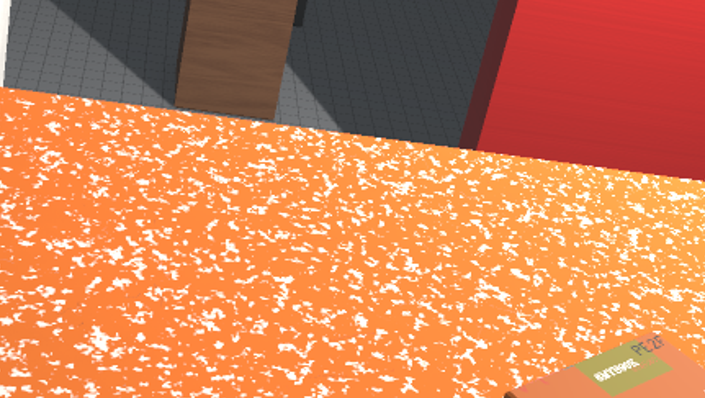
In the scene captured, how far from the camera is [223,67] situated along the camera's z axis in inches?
102.86

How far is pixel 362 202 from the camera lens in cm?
81.4

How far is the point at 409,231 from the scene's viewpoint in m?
0.794

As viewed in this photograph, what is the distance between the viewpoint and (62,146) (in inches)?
31.47

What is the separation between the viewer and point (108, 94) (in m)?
2.645

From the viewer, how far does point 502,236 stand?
2.663 ft

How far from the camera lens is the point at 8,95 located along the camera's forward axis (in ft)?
2.758

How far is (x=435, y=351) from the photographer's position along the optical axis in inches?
27.25
